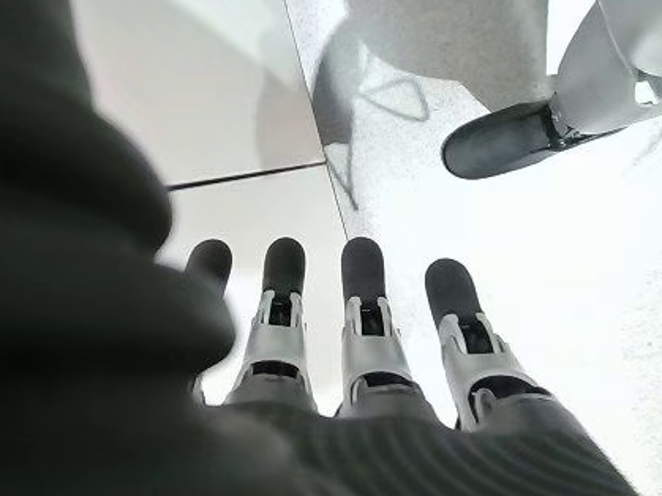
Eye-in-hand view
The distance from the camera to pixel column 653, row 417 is 0.56m.
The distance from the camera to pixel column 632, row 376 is 0.56m.
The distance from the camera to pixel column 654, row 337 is 0.55m.
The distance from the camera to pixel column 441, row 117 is 0.55m.
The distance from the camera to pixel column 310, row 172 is 0.45m.
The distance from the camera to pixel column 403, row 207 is 0.58m.
